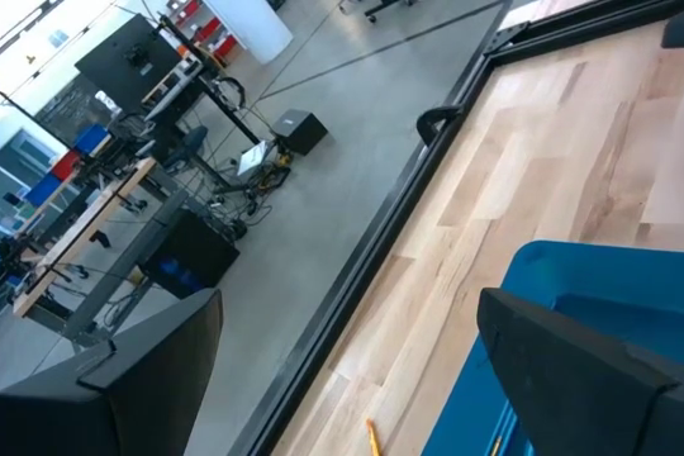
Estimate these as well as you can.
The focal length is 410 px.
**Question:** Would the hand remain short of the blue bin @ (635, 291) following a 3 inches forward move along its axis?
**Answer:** yes

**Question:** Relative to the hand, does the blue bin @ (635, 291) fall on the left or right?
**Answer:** right

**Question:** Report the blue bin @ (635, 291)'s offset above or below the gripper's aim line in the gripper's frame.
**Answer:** down 3.9 inches

